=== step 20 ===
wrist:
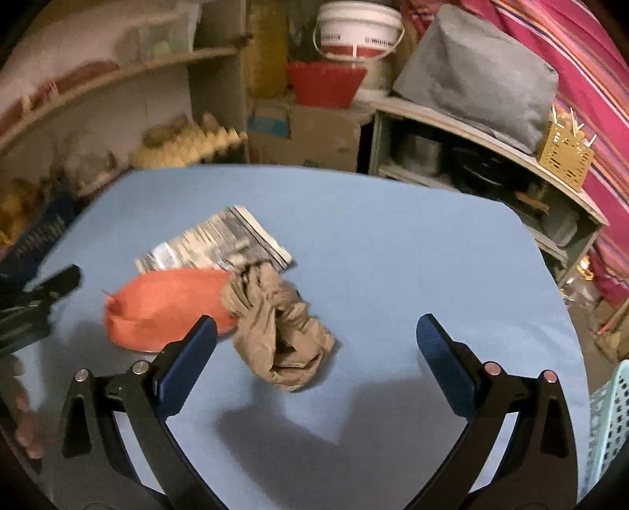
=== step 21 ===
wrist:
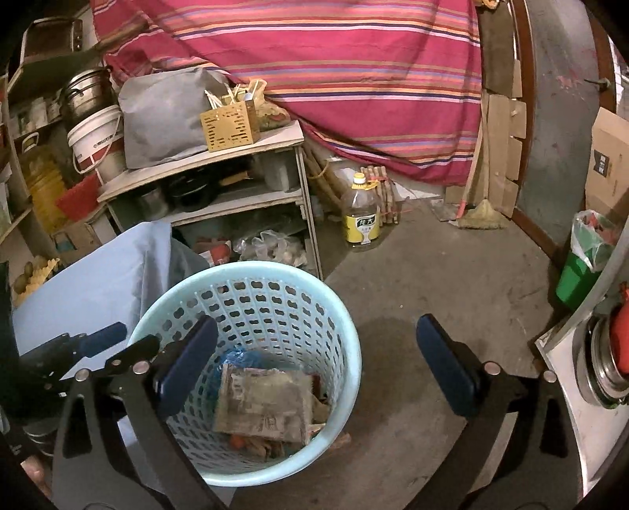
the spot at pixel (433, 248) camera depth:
1025 mm
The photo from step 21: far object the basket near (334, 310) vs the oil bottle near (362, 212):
the oil bottle
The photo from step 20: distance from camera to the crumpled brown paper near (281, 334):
134 mm
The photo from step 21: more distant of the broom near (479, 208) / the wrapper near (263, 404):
the broom
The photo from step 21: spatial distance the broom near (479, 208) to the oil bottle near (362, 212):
707 mm
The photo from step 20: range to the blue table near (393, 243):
234 mm
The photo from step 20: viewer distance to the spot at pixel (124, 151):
523 mm
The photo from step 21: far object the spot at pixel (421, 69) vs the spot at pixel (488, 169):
the spot at pixel (488, 169)
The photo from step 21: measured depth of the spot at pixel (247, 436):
230 mm
